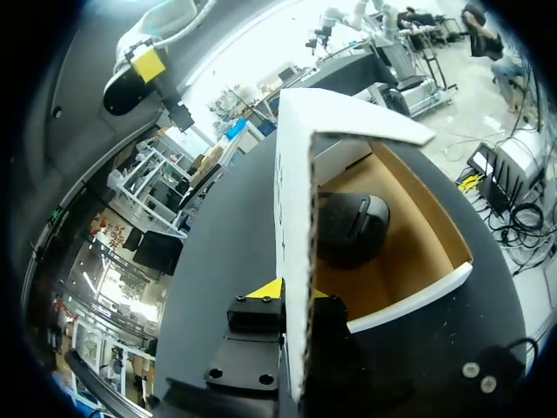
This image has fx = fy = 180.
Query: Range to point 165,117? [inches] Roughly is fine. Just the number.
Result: 133
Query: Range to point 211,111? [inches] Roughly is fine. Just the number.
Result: 159
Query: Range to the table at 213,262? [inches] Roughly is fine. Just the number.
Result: 14
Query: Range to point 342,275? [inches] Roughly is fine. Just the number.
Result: 6
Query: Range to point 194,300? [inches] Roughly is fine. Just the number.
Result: 13
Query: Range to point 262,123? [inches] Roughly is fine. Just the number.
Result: 148
